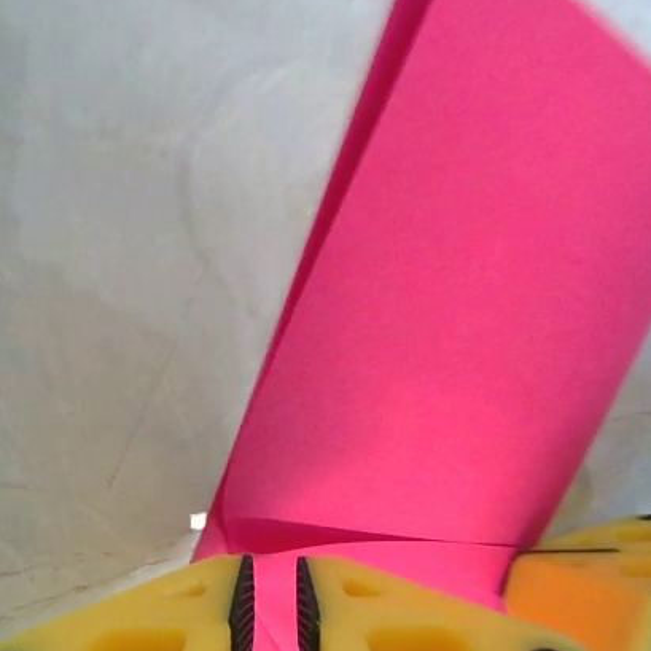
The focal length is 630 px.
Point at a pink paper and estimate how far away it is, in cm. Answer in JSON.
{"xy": [535, 185], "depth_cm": 11.4}
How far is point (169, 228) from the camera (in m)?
0.081
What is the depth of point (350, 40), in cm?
8.6
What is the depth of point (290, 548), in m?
0.110
